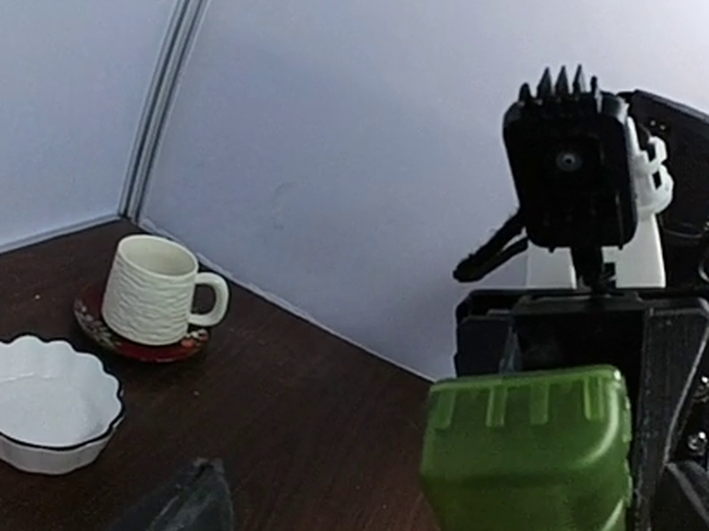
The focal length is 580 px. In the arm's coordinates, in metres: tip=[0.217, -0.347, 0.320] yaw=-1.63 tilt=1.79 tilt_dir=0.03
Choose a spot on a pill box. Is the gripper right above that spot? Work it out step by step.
Pill box: at (527, 476)
Spot straight below the gripper: (444, 501)
Offset right in the image ≈ 0.011 m
Offset up in the image ≈ 0.000 m
Image right, in the arm's axes = (cos(yaw), sin(yaw)) = (cos(-1.63), sin(-1.63)) = (-0.059, -0.998)
Image up, in the arm's axes = (-sin(yaw), cos(yaw)) = (0.998, -0.059)
Move = offset right · image right + offset up · image up = 0.011 · (-0.059, -0.998) + 0.000 · (0.998, -0.059) = (-0.001, -0.011) m
Target = tip + move = (0.217, -0.347) + (-0.001, -0.011) = (0.216, -0.358) m
Length of the move = √((-0.001)² + (-0.011)²) = 0.011 m
Lined up (within 0.02 m)? 0.011 < 0.02, so yes
